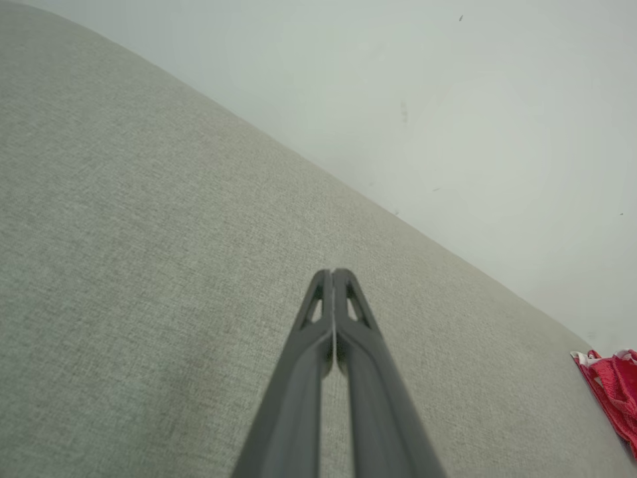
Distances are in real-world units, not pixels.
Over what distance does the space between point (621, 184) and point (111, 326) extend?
34.22 inches

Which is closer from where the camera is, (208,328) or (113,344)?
(113,344)

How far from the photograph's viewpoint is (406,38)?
505 millimetres

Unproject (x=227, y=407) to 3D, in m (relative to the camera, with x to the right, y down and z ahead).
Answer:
(-0.040, 0.075, 0.144)

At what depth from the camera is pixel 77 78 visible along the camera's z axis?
0.244 m

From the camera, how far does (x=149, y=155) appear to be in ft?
0.730

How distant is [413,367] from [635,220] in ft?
2.580

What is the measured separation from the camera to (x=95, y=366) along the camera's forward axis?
0.419 ft

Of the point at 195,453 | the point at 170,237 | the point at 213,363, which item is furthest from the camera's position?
the point at 170,237

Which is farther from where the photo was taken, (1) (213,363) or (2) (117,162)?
(2) (117,162)

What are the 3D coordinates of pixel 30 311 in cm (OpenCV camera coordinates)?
(-11.5, 2.9, 12.7)

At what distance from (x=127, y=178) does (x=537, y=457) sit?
0.351 meters

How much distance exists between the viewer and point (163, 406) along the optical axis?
13.2 cm

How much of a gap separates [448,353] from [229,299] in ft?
0.593

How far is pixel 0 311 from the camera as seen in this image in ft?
0.397

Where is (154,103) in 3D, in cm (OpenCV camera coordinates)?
(-14.3, -11.8, 27.7)

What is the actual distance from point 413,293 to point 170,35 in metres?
0.565

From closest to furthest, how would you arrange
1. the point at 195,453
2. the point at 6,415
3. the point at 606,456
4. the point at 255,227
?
1. the point at 6,415
2. the point at 195,453
3. the point at 255,227
4. the point at 606,456

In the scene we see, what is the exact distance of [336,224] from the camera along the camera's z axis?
11.66 inches

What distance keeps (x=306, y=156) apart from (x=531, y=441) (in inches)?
21.61

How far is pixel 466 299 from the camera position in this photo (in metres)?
0.346

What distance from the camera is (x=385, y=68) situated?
1.755 feet

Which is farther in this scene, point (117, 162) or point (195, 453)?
point (117, 162)
